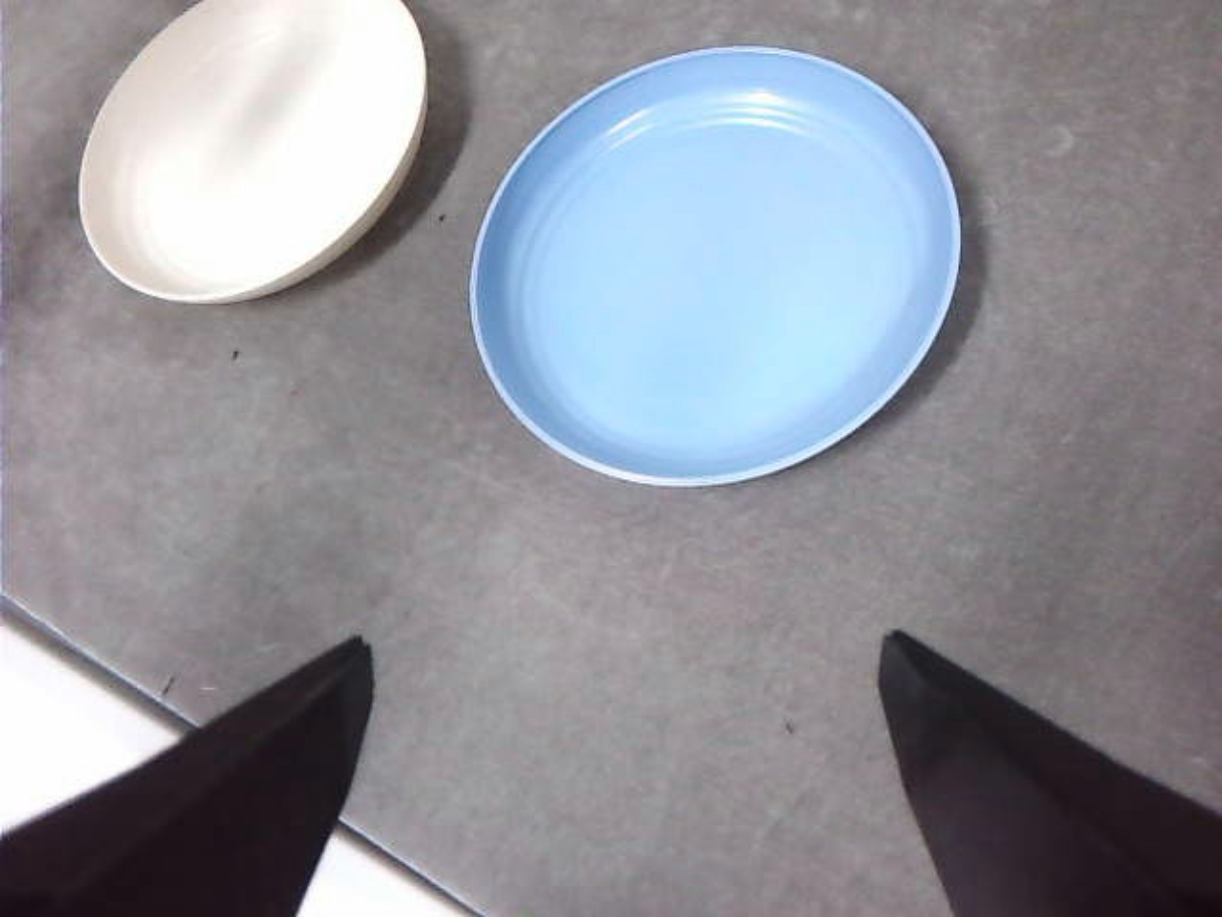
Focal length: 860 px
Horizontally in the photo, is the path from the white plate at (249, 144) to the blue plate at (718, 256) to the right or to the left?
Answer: right
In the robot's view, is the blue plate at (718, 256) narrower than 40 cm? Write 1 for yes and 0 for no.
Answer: 1
